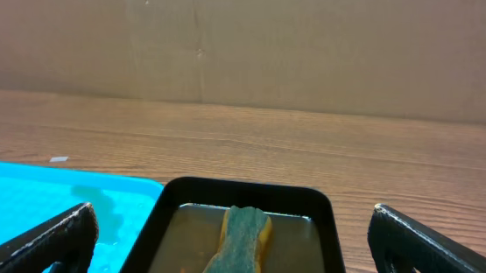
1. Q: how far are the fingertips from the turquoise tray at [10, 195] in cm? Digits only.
40.9
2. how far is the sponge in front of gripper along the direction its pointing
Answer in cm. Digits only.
15.0
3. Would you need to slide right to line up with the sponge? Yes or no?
Yes
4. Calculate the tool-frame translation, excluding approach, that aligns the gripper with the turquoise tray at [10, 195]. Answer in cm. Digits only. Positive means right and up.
[-29.3, -18.1]
